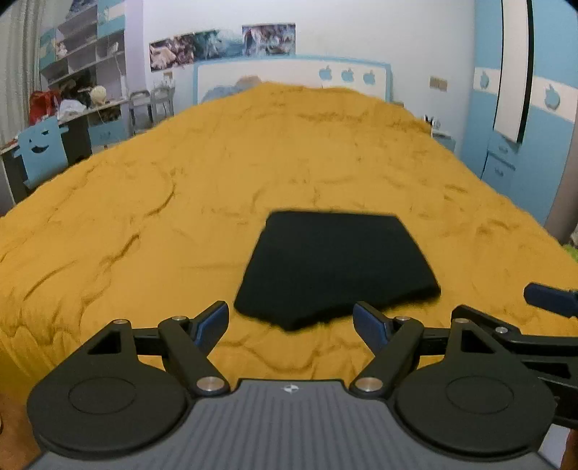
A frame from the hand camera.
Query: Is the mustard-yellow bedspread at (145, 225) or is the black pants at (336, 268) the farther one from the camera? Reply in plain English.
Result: Seen from the camera, of the mustard-yellow bedspread at (145, 225) and the black pants at (336, 268) the further one is the mustard-yellow bedspread.
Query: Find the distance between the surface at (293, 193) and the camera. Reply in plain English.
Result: The surface at (293, 193) sits 60.7 centimeters from the camera.
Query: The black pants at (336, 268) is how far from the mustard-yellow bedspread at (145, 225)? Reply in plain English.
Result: distance from the mustard-yellow bedspread at (145, 225) to the black pants at (336, 268) is roughly 38.3 centimeters
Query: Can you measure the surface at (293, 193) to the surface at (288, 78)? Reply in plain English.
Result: As the crow flies, the surface at (293, 193) to the surface at (288, 78) is 169.7 centimeters.
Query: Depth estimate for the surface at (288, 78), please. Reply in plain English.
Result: Looking through the camera, the surface at (288, 78) is about 183.6 centimeters away.
